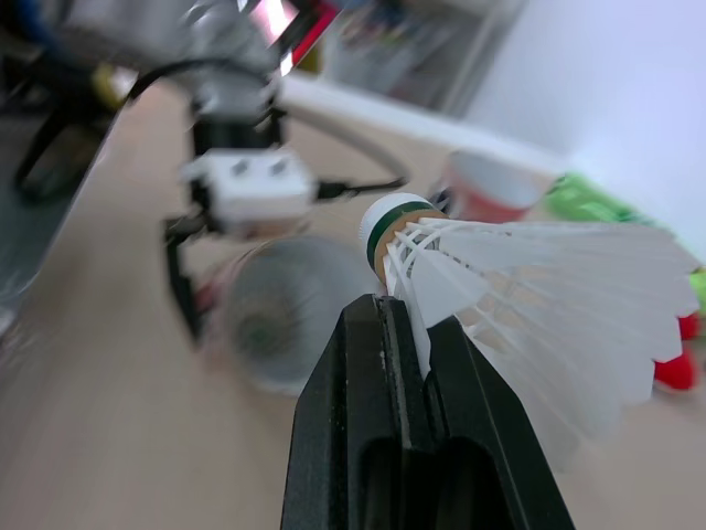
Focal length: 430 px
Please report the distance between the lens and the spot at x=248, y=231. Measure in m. 0.219
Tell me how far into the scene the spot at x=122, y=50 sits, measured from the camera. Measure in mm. 244
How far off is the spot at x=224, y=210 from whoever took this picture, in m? 0.208
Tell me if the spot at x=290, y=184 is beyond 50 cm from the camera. Nope
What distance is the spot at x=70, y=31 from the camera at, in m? 0.240
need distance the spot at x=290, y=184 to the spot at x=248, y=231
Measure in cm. 3.2
